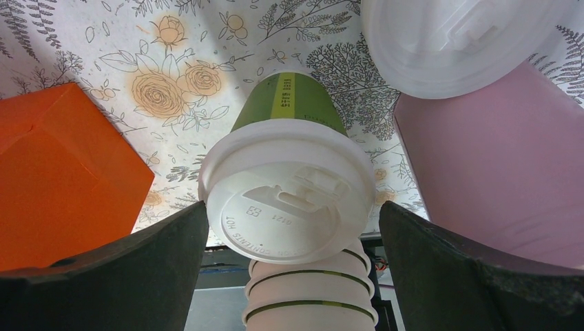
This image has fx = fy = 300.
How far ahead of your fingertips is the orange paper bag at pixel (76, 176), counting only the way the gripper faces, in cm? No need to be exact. 5 cm ahead.
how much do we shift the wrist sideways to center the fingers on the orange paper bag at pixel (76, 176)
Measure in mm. 155 mm left or so.
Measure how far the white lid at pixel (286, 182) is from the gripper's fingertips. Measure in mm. Looks like 24 mm.
